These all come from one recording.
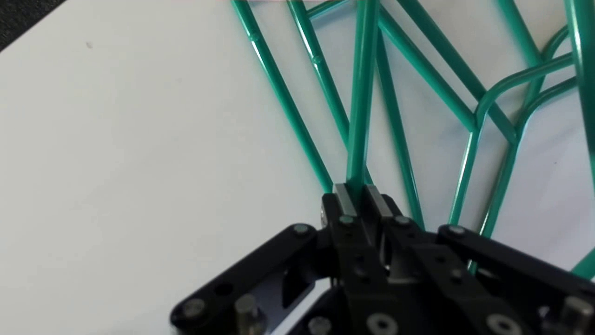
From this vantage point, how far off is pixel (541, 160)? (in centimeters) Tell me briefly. Somewhere near 28.8 cm.
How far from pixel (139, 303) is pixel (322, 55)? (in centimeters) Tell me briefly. Somewhere around 27.2 cm.
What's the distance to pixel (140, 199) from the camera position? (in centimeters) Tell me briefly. 24.8 cm or so.
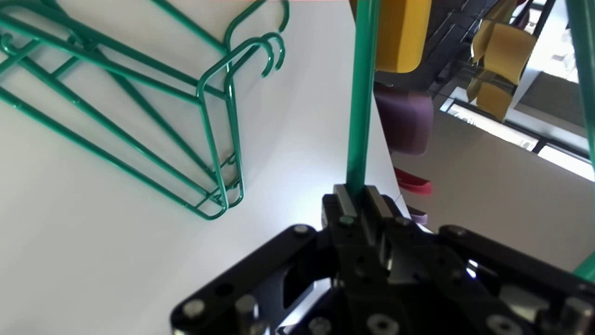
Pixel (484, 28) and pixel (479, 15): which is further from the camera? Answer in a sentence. Pixel (479, 15) is further away.
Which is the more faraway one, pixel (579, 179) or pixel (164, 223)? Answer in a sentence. Pixel (579, 179) is deeper.
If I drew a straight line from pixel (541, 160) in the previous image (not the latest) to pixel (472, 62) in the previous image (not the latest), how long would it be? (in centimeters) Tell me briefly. Straight line: 12.8 cm.
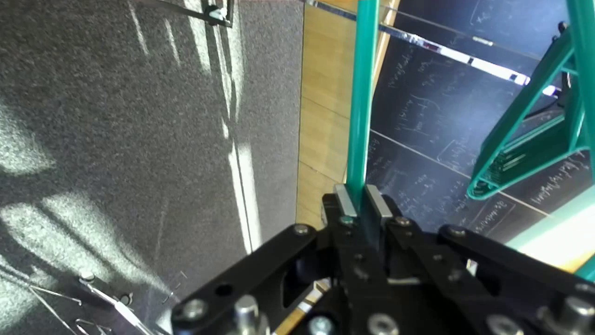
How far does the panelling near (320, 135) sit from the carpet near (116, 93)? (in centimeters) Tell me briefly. Estimated: 213.2 cm.
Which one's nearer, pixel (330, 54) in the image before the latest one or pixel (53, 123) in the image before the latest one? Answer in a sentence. Pixel (53, 123) in the image before the latest one is closer to the camera.
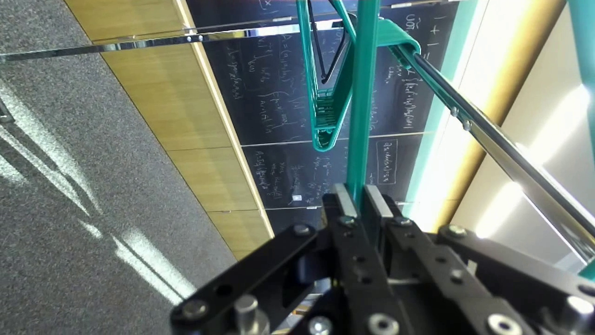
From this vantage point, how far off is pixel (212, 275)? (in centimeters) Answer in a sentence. Its depth is about 367.0 cm.
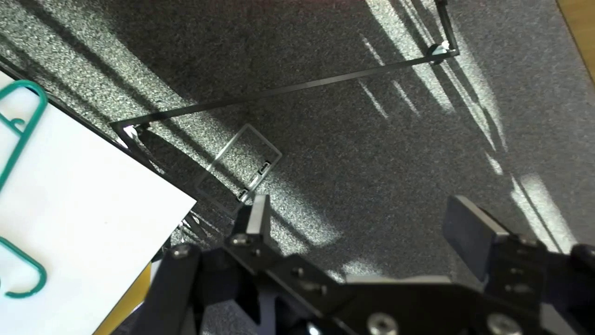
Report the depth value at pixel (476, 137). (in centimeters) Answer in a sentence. The depth is 182.1 cm.
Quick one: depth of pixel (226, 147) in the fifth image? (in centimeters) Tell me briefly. 129.0 cm.
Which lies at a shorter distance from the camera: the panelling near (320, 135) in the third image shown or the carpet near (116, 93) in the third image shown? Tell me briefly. Looks like the carpet.
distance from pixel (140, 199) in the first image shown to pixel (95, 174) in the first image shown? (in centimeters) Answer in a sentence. I get 3.6 cm.
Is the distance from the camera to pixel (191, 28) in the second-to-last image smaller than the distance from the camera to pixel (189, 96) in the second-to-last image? yes
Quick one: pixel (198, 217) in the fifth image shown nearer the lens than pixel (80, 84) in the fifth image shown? no
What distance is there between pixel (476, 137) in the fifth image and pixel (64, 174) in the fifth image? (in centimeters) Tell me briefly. Best guess: 194.7 cm.
